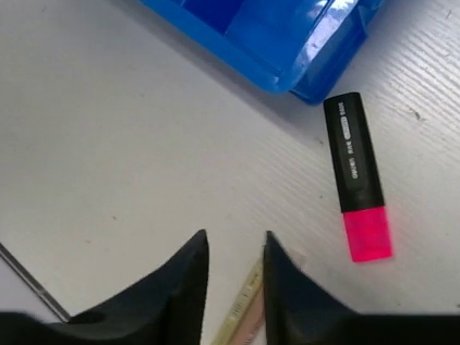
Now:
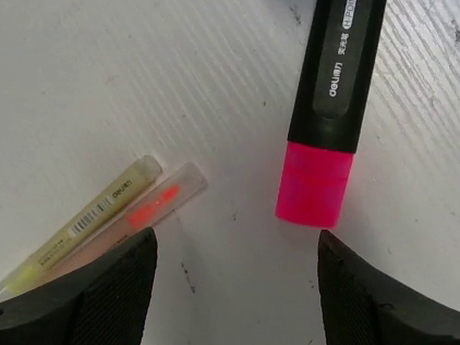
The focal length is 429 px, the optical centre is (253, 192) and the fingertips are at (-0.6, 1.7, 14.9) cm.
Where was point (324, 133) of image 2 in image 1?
[361, 200]
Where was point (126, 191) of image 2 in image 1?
[258, 278]
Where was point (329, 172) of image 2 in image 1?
[373, 222]
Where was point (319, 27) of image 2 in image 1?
[334, 143]
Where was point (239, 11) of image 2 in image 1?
[287, 151]
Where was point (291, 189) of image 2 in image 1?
[355, 242]
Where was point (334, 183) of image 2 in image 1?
[379, 228]
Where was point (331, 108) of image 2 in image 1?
[358, 184]
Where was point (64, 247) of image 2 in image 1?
[231, 329]
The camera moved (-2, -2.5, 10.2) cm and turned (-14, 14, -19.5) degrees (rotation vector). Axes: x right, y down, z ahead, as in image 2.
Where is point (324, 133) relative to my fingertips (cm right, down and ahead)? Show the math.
Match in image 1: (361, 200)
Lens distortion: small
With the camera's turn undone = (361, 200) rotated by (14, -14, 19.5) degrees = (265, 114)
Shift in x = 265 − 324 = -59 px
Pixels from centre = 265 − 253 = 12 px
Depth = (focal length × move right − pixels from centre × move ahead) / shift = (429 × (-2) − 12 × 10.2) / (-59) = (-858 − 122.4) / (-59) = -980.4 / (-59) = 16.6 cm
Right of the camera = (x − centre x) × depth / focal length = (324 − 253) × 16.6 / 429 = 2.7 cm
Down from the camera = (y − centre y) × depth / focal length = (133 − 192) × 16.6 / 429 = -2.3 cm
Offset = (right, down, depth) − fingertips = (2.7, -2.3, 16.6) − (-0.6, 1.7, 14.9) = (3.3, -4.0, 1.7) cm
Is that point where the fingertips would close? no
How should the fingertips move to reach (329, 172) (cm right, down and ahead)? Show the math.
Match in image 1: (373, 222)
Lens distortion: small
With the camera's turn undone = (373, 222) rotated by (14, -14, 19.5) degrees = (268, 139)
Shift in x = 268 − 329 = -61 px
Pixels from centre = 268 − 253 = 15 px
Depth = (focal length × move right − pixels from centre × move ahead) / shift = (429 × (-2) − 15 × 10.2) / (-61) = (-858 − 153) / (-61) = -1011 / (-61) = 16.6 cm
Right of the camera = (x − centre x) × depth / focal length = (329 − 253) × 16.6 / 429 = 2.9 cm
Down from the camera = (y − centre y) × depth / focal length = (172 − 192) × 16.6 / 429 = -0.8 cm
Offset = (right, down, depth) − fingertips = (2.9, -0.8, 16.6) − (-0.6, 1.7, 14.9) = (3.5, -2.5, 1.7) cm
Is that point where the fingertips would close? no
